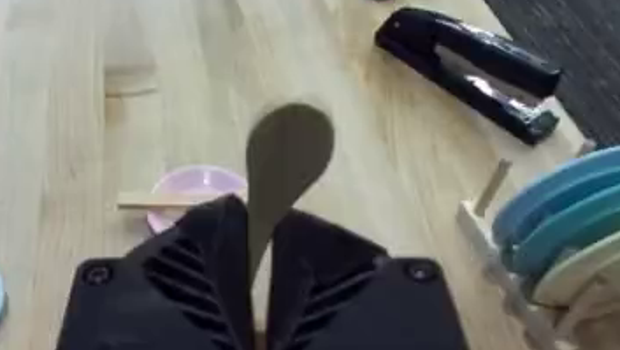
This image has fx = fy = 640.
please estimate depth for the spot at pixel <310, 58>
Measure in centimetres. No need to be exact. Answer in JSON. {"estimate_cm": 61}
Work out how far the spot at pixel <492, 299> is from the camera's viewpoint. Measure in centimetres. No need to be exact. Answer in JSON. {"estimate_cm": 45}
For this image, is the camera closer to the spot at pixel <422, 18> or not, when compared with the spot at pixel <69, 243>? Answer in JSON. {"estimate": false}
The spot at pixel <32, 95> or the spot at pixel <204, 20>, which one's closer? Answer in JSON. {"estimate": "spot at pixel <32, 95>"}
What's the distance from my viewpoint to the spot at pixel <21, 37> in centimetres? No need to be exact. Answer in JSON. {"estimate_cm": 58}
